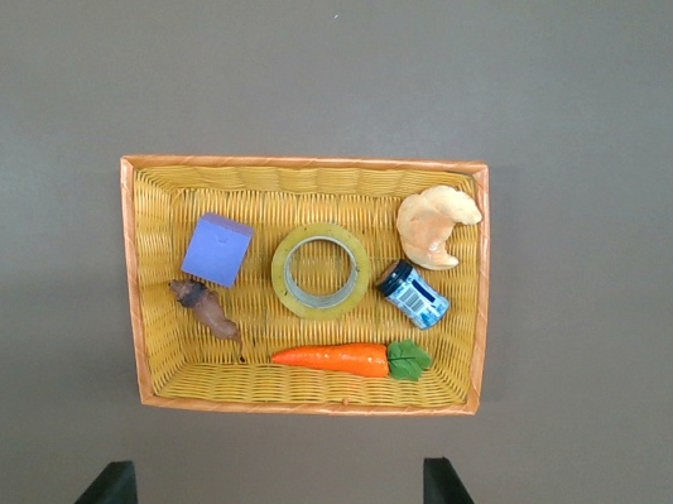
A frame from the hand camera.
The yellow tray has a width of 15 in.
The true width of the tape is 4 in.
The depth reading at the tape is 22 in.
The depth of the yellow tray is 24 in.
